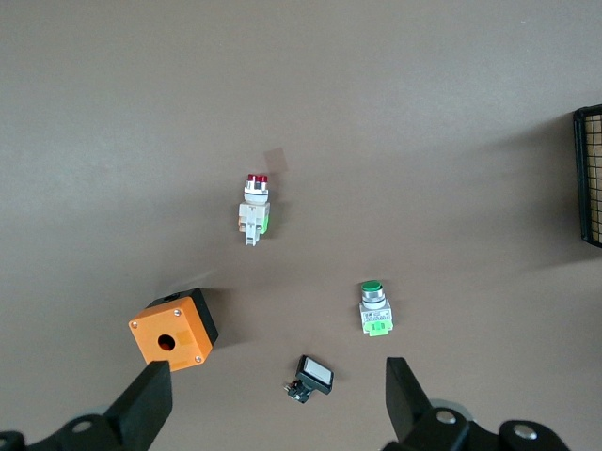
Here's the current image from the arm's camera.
Relative to my fingers, the orange box at (173, 329) is on my left.
The approach-axis offset between the TCP and the orange box at (173, 329) is 10.2 inches.
